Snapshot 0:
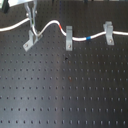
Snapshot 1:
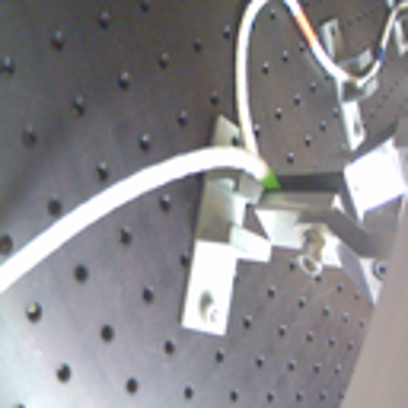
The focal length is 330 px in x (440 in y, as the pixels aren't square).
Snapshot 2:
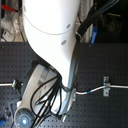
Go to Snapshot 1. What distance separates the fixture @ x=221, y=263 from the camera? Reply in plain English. The fixture @ x=221, y=263 appears at a camera distance of 7.2 inches.
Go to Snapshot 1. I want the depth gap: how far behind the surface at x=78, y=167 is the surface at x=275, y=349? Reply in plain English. How much farther the surface at x=275, y=349 is than the surface at x=78, y=167 from the camera: 2.9 inches.
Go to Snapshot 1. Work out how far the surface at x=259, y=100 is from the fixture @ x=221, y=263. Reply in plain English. The Euclidean distance from the surface at x=259, y=100 to the fixture @ x=221, y=263 measures 3.3 inches.
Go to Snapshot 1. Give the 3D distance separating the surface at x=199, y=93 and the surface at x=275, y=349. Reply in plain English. The actual distance between the surface at x=199, y=93 and the surface at x=275, y=349 is close to 5.3 inches.
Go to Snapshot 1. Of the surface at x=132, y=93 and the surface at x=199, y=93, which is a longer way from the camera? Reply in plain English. Out of the surface at x=132, y=93 and the surface at x=199, y=93, the one further from the camera is the surface at x=199, y=93.
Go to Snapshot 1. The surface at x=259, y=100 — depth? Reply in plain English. The camera is separated from the surface at x=259, y=100 by 8.2 inches.
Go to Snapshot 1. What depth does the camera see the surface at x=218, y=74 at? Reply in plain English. From the lens, the surface at x=218, y=74 is about 7.4 inches away.
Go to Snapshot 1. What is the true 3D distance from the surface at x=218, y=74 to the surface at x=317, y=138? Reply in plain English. The direct distance between the surface at x=218, y=74 and the surface at x=317, y=138 works out to 4.0 inches.
